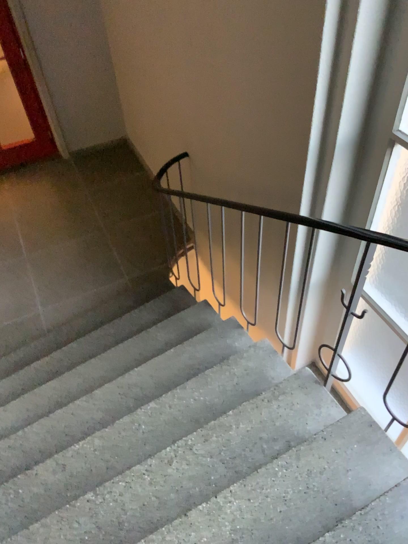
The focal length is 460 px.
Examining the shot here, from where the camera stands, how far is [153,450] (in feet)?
6.69

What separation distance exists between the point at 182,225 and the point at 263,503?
5.96ft

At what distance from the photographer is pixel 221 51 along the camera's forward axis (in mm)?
2285

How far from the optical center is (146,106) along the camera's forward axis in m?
3.93

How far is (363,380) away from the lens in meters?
3.09

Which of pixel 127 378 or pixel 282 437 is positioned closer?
pixel 282 437

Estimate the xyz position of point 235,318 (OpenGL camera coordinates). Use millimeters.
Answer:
(197, -315, -2732)

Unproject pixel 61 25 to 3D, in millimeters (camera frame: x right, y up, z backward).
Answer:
(-1289, 2194, -4148)

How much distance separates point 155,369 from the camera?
2.55 meters

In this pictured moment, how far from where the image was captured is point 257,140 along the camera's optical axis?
2.28 metres

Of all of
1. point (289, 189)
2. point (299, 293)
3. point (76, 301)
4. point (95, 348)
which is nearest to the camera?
point (289, 189)

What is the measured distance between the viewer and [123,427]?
217 centimetres

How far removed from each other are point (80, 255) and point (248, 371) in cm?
228

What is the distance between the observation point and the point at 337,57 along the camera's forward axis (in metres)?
1.61

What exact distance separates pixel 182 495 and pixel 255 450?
336 millimetres

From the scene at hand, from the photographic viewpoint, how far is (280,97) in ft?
6.37

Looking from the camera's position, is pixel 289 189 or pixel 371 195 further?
pixel 289 189

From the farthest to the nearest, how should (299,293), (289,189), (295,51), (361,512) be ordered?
(299,293), (289,189), (295,51), (361,512)

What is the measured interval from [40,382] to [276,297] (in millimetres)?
1535

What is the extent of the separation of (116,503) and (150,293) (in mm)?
1930

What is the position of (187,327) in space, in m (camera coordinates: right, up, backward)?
(-0.10, -0.39, -2.88)

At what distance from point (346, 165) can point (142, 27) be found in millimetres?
2118

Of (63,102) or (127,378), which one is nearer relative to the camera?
(127,378)
